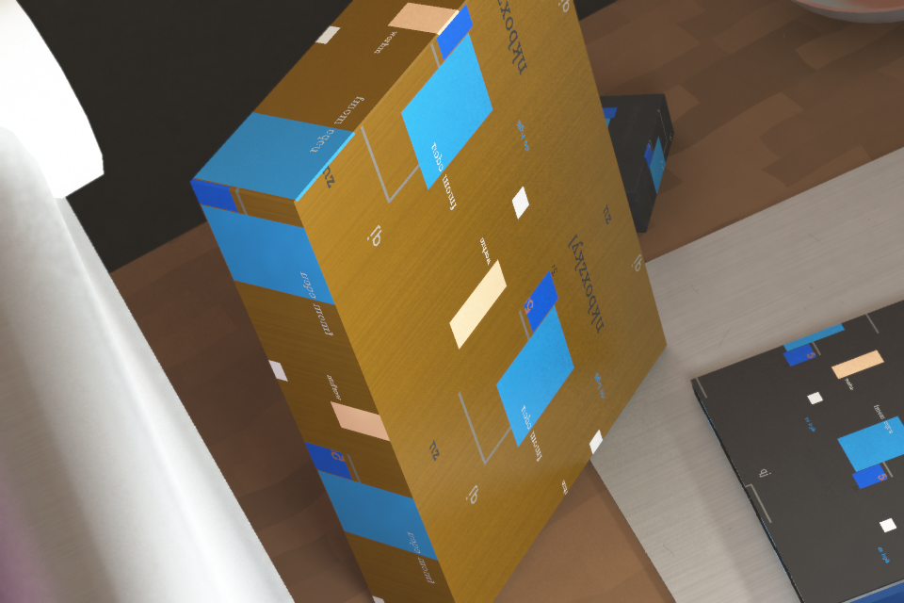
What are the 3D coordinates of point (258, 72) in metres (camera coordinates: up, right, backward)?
(0.261, -0.220, -2.550)

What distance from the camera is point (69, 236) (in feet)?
2.19

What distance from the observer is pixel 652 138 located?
1218 mm

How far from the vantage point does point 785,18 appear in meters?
1.31

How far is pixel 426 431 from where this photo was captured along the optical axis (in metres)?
0.96

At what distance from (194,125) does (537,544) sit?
59.48 inches

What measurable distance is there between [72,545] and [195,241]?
75.7 cm

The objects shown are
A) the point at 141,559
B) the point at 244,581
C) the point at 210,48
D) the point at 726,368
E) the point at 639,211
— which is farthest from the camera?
the point at 210,48

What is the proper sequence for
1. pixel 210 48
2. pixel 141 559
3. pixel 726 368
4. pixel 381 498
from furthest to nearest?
pixel 210 48, pixel 726 368, pixel 381 498, pixel 141 559

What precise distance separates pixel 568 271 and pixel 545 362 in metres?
0.04

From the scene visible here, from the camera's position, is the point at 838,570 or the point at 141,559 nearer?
the point at 141,559

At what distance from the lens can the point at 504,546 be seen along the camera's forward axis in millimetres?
1039

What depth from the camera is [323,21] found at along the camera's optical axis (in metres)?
2.59

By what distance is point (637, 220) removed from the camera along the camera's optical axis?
1.20 meters

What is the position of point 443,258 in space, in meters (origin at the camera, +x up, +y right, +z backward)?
(0.018, -0.003, -0.949)

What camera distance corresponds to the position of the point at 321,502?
112.1 cm

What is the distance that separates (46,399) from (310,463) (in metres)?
0.56

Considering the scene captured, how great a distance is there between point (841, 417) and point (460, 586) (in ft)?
0.65

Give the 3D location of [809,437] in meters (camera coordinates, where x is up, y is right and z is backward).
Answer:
(-0.064, 0.168, -1.052)

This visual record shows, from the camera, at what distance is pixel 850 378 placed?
42.23 inches

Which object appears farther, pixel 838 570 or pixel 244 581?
pixel 838 570

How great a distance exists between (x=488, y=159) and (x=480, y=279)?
0.175 feet
